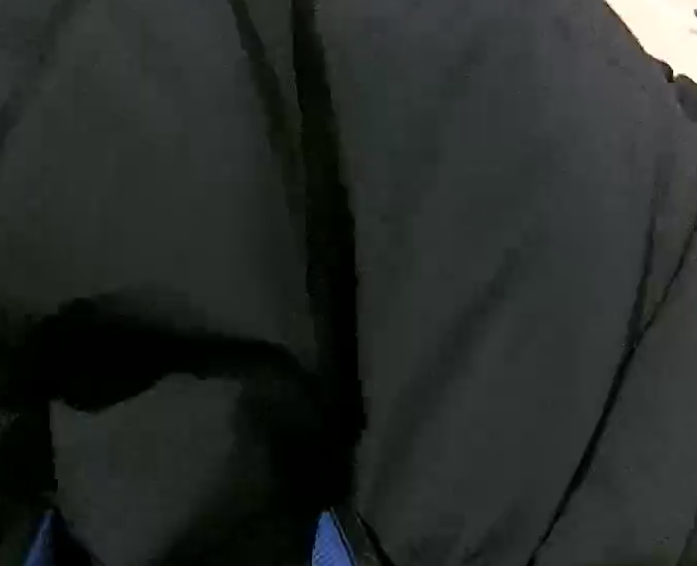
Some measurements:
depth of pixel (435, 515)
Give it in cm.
9.4 cm
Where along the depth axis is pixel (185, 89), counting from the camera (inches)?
3.5 in
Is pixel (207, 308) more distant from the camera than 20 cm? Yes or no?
No
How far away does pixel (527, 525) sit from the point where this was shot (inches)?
3.6 in
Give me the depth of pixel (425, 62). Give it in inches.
4.0 in
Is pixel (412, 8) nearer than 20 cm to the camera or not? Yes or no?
Yes
